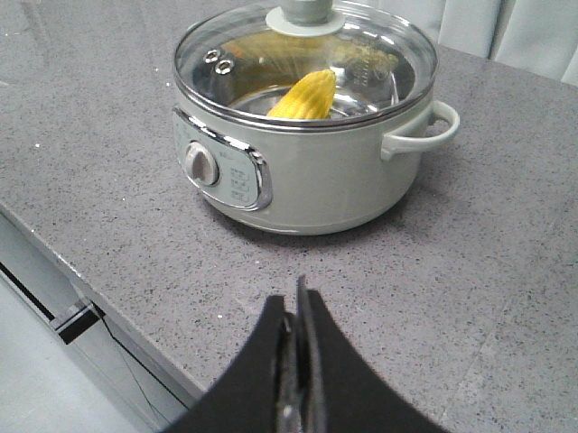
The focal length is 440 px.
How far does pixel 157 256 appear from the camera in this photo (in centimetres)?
41.6

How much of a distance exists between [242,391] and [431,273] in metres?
0.36

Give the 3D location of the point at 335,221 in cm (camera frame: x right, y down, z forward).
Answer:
(4.3, 1.4, 39.1)

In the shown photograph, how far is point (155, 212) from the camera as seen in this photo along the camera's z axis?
0.46 m

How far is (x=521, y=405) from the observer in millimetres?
318

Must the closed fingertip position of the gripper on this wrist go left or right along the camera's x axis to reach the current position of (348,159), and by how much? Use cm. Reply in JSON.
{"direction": "right", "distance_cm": 4.5}

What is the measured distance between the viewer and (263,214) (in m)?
0.39

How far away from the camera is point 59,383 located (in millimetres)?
1021

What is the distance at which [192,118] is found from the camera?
372 millimetres

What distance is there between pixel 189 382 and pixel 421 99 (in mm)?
284

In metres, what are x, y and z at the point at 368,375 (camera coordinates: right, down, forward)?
(0.014, 0.029, 0.076)

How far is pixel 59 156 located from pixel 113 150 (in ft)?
0.20

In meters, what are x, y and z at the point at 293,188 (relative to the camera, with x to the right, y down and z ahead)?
(0.006, -0.014, 0.362)

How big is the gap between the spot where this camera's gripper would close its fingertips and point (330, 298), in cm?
27.2

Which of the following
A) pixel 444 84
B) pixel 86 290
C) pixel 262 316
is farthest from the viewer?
pixel 444 84

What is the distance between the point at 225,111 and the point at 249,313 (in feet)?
0.55

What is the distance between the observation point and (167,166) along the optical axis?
0.51 m

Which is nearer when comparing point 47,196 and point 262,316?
point 262,316

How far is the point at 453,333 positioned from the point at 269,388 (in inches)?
12.79

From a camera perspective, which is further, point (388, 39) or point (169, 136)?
point (169, 136)

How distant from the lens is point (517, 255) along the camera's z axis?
0.41 m

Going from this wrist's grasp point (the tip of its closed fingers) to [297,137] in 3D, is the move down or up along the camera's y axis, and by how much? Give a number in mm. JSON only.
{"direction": "up", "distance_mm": 83}

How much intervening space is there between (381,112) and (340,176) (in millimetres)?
59

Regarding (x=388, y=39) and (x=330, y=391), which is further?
(x=388, y=39)

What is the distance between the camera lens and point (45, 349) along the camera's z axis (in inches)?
42.34

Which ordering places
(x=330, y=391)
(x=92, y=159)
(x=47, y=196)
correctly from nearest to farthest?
(x=330, y=391) < (x=47, y=196) < (x=92, y=159)

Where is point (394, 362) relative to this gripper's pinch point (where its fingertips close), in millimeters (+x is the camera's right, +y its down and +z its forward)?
(79, 87, 225)
